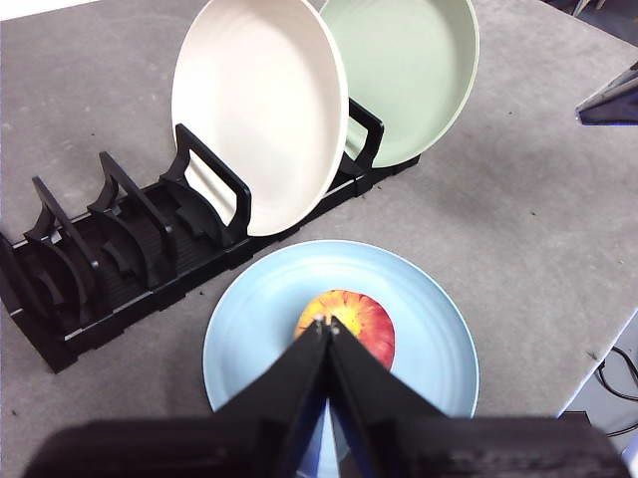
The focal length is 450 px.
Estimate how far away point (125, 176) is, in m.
0.353
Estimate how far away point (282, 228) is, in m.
0.365
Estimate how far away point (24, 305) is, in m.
0.287
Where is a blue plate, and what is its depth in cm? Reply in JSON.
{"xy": [253, 321], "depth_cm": 36.4}
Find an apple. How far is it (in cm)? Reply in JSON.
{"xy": [360, 313], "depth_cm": 31.0}
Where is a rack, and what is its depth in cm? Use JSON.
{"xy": [114, 253], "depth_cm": 37.6}
